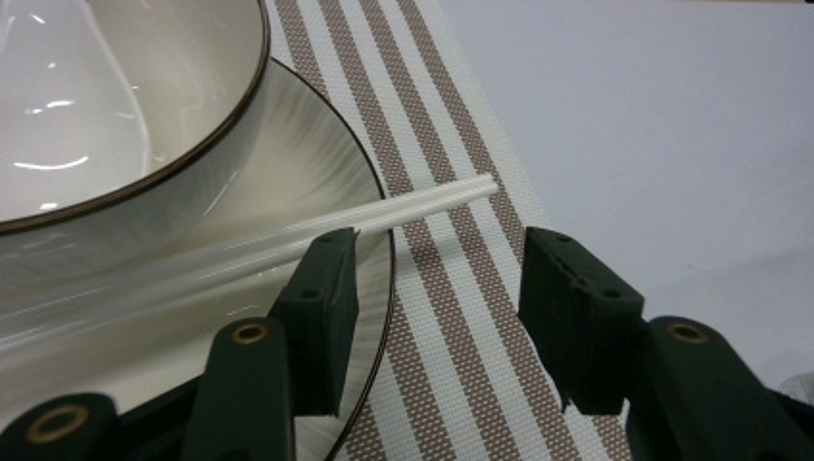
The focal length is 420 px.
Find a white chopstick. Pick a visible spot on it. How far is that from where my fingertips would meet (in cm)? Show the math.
Where the fingertips would meet: pixel (441, 258), depth: about 11.4 cm
White chopstick: pixel (179, 275), depth: about 10.7 cm
Ahead = object depth - fingertip depth = 10.7 - 11.4 = -0.7 cm
Right of the fingertips: about -6.8 cm
Down from the fingertips: about 0.4 cm
Total distance = sqrt(ahead^2 + right^2 + down^2) = sqrt((-0.7)^2 + (-6.8)^2 + 0.4^2) = 6.8 cm
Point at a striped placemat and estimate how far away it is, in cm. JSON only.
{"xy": [461, 402], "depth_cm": 14.8}
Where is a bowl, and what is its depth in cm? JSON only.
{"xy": [187, 45], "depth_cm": 12.6}
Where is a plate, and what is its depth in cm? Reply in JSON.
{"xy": [133, 354], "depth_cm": 12.5}
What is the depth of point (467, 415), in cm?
14.7
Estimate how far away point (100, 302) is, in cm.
10.0
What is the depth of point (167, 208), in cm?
9.0
